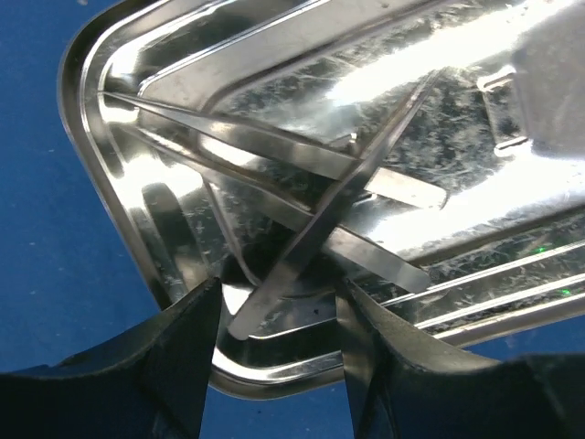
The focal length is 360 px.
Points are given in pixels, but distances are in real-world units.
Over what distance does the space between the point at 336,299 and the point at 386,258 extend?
0.027 metres

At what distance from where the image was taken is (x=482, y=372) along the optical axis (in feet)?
0.131

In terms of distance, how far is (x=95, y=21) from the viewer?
0.123 m

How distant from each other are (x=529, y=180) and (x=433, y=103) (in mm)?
47

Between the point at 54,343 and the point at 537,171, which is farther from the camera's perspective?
the point at 54,343

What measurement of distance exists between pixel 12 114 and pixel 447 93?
0.170 metres

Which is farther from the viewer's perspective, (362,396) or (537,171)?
(537,171)

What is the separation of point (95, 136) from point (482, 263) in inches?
6.34

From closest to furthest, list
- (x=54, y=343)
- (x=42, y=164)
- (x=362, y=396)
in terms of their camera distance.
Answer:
(x=362, y=396) → (x=42, y=164) → (x=54, y=343)

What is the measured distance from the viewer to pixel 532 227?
13.8 cm

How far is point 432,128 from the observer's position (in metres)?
0.131

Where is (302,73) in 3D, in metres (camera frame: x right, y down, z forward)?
(0.001, -0.055, 0.131)

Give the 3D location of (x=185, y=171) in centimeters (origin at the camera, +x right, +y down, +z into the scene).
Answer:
(-4.6, -2.1, 14.3)

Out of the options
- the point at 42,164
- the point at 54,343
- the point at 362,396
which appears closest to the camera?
the point at 362,396

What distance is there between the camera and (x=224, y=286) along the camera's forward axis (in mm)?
155

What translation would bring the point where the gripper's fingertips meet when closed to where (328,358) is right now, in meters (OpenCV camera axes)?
(0.022, 0.036, 0.010)

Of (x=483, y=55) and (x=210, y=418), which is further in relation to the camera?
(x=210, y=418)

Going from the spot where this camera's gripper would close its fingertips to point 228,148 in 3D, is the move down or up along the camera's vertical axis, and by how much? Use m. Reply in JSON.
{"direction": "up", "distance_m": 0.053}

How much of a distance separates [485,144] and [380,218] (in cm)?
4.7

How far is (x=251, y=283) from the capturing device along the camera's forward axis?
15.4cm

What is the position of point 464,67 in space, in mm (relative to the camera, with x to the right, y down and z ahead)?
(59, -55, 126)

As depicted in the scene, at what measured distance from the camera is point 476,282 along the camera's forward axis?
0.473ft

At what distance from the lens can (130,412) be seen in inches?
2.50

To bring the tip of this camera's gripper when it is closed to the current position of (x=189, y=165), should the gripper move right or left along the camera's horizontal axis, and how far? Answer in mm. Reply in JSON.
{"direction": "left", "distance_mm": 35}

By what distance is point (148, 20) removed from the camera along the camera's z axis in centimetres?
12.6

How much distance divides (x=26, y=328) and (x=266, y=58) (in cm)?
16.5

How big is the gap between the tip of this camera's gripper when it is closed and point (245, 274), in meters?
0.015
